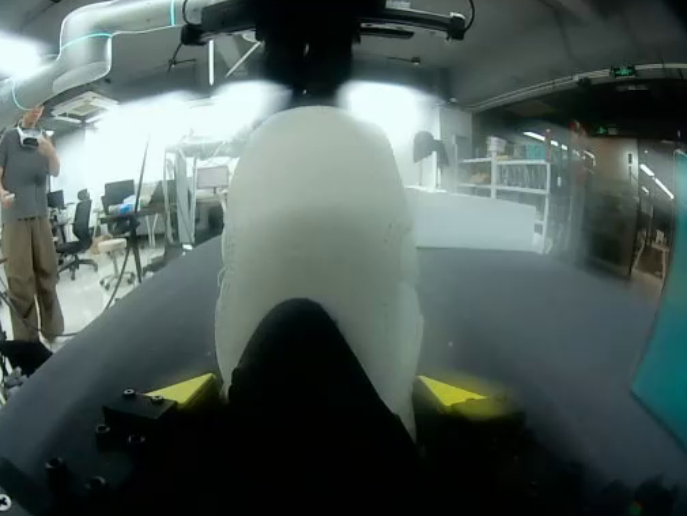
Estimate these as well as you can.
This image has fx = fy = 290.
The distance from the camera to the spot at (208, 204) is 4.15 m.
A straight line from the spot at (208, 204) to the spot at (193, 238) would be 2.36 m long.
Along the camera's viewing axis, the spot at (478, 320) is 0.22 m out.
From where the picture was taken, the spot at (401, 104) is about 4.49 m away.
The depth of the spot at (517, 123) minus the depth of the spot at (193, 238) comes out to 2.04 m.
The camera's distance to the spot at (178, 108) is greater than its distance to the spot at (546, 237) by 0.68 m.
